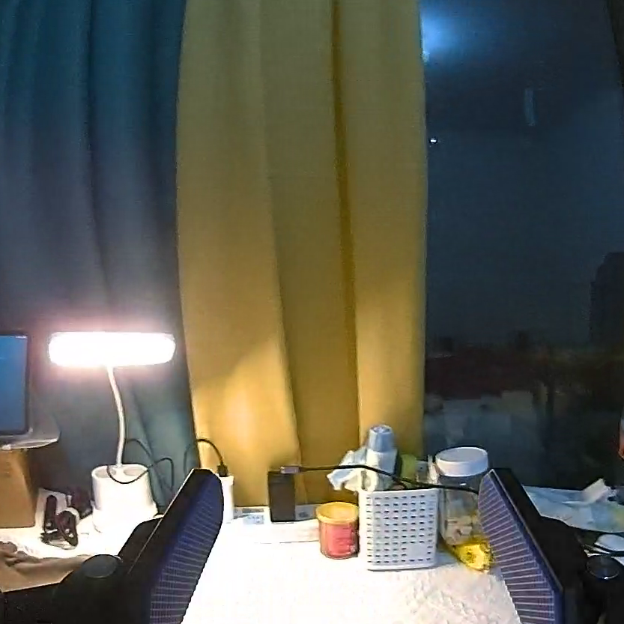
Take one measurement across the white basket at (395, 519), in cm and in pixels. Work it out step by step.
Physical span ~ 9.6 cm
Opposite edges: (359, 530), (437, 528)
Span in the image = sqrt((437 - 359)**2 + (530 - 528)**2) = 78 px
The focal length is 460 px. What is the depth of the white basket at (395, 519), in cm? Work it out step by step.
Depth = focal length * physical span / span in the image = 460 * 9.6 / 78 = 56.6 cm
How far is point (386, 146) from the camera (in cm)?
54.5
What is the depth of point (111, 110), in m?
0.522
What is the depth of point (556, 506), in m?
0.514
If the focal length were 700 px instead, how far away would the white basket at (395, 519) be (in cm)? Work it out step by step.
Depth = focal length * physical span / span in the image = 700 * 9.6 / 78 = 86.2 cm
